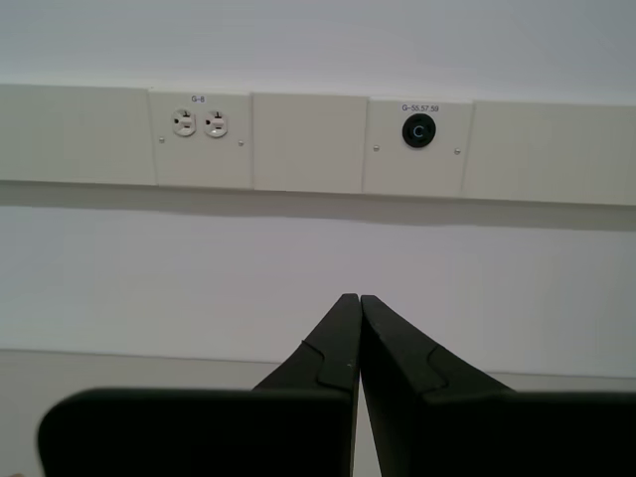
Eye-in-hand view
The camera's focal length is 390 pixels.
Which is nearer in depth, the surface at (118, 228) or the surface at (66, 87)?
surface at (66, 87)
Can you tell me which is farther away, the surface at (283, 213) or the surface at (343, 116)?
surface at (283, 213)
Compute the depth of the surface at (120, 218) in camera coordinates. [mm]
598
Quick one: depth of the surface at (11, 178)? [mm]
540
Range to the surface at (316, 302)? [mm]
639
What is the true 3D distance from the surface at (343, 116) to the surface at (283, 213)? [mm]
174
